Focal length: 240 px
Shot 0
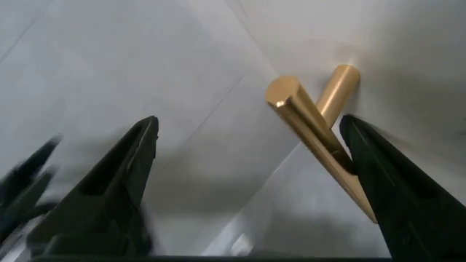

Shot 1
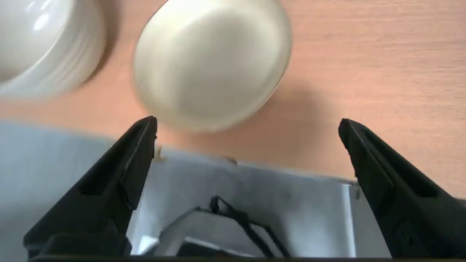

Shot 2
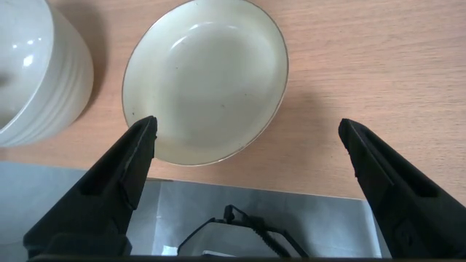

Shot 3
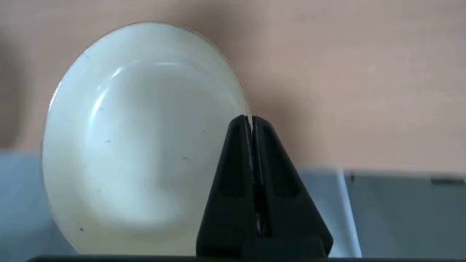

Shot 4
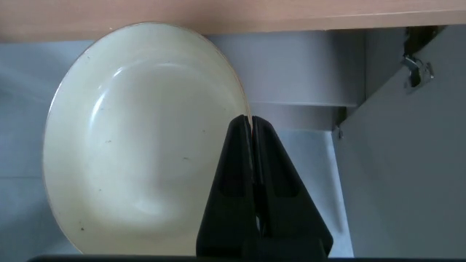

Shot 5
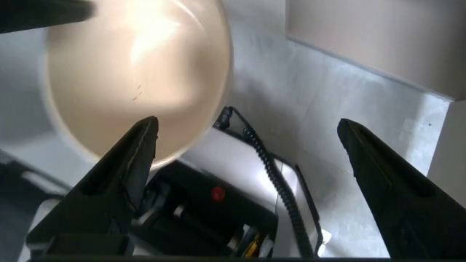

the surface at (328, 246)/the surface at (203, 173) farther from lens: surface at (328, 246)
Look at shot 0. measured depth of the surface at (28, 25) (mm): 351
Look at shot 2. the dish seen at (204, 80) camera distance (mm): 236
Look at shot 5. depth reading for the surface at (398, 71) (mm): 464
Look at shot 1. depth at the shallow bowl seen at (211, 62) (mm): 249
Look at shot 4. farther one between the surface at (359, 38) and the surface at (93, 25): surface at (359, 38)
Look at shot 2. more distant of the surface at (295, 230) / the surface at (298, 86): surface at (295, 230)
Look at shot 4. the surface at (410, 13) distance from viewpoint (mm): 187
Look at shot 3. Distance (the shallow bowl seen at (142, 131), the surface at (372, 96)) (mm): 173
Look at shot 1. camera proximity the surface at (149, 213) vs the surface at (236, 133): surface at (236, 133)
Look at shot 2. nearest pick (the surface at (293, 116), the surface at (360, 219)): surface at (293, 116)
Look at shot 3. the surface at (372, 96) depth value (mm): 178
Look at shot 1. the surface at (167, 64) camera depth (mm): 257
